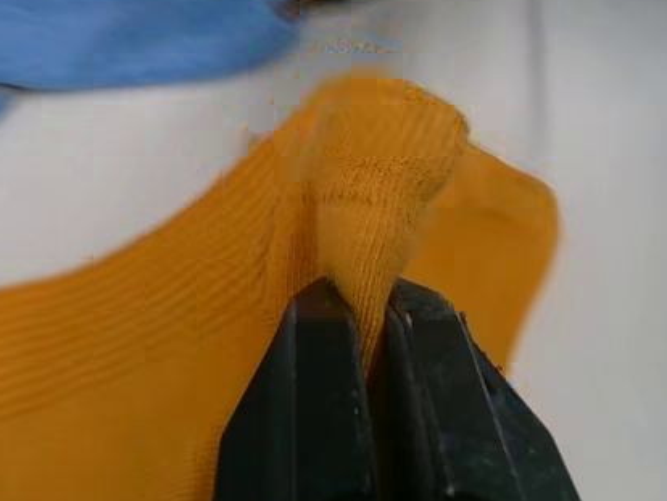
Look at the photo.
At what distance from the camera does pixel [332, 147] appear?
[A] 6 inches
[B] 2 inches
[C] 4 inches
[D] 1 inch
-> [C]
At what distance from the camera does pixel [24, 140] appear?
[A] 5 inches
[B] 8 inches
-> [B]
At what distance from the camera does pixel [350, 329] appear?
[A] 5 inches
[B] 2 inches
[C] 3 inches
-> [C]
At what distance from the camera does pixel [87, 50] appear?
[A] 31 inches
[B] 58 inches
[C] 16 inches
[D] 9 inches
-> [D]
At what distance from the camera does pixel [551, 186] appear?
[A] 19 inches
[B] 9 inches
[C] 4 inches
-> [B]
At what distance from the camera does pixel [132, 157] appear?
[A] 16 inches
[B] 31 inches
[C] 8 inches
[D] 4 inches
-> [C]
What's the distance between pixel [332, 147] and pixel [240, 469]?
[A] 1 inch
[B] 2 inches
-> [B]
